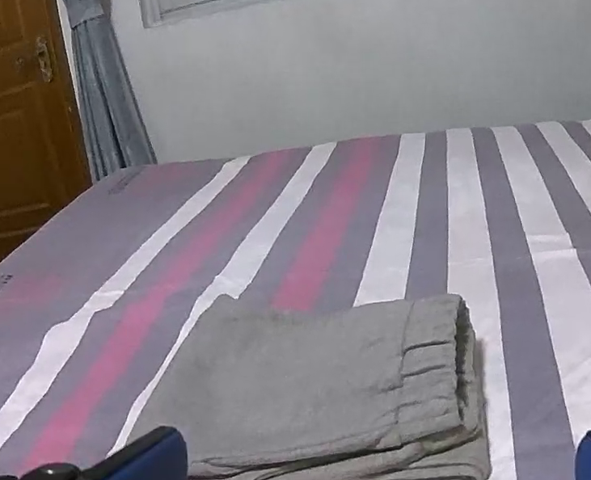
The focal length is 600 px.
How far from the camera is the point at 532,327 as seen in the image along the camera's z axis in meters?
0.549

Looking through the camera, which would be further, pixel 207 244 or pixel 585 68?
pixel 585 68

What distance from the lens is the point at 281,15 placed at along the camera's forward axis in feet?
6.313

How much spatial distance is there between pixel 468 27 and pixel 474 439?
169.8 cm

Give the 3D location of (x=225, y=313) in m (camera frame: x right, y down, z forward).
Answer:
(-0.075, 0.077, 0.625)

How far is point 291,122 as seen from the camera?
2042 mm

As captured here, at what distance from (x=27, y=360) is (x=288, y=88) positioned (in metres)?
1.499

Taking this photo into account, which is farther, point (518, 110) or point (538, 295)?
point (518, 110)

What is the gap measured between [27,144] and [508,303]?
6.994 feet

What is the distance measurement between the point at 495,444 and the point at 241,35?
1808 millimetres

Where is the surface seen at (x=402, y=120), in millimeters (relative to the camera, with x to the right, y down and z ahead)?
(352, -406, 1972)

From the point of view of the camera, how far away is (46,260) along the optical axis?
1014 millimetres

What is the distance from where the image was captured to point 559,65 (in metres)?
1.798

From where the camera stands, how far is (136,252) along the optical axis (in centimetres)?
95.6

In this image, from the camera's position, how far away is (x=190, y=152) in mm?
2147

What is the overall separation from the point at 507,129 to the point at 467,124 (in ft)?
2.350

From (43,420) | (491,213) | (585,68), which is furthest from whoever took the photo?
(585,68)

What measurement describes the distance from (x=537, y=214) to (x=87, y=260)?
2.339 ft

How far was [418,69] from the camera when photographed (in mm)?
1901

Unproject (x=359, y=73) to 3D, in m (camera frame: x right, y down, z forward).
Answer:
(0.202, -0.558, 1.943)

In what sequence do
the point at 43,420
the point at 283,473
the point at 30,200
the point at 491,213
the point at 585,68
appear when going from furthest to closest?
the point at 30,200
the point at 585,68
the point at 491,213
the point at 43,420
the point at 283,473

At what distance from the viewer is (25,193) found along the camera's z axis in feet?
7.570

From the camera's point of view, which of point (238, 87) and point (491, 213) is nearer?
point (491, 213)
